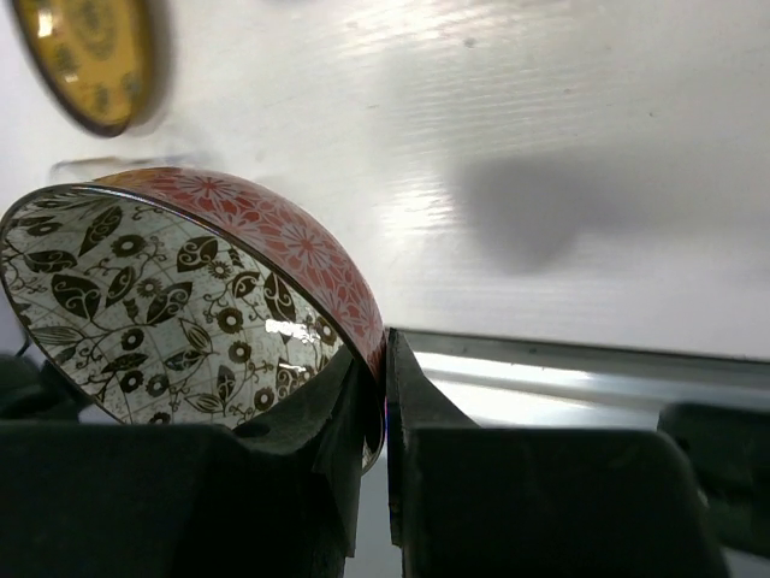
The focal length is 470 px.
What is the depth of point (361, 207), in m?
0.257
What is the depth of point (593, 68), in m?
0.172
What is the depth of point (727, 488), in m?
0.193
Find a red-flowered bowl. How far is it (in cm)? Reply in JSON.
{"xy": [183, 292], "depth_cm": 16.8}
